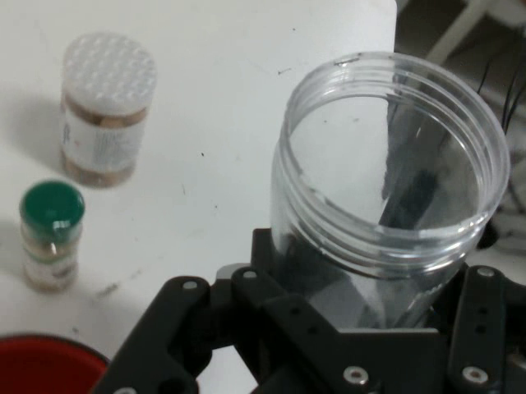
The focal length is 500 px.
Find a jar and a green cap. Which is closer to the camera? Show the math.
Jar: pixel (108, 73), depth ≈ 34.9 cm
Green cap: pixel (52, 205), depth ≈ 30.5 cm
Comparison: 30.5 < 34.9
Closer to the camera: green cap
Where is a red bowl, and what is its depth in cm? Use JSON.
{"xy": [39, 364], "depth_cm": 31.1}
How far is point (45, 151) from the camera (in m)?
0.433
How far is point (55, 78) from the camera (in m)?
0.474
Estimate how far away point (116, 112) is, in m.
0.350
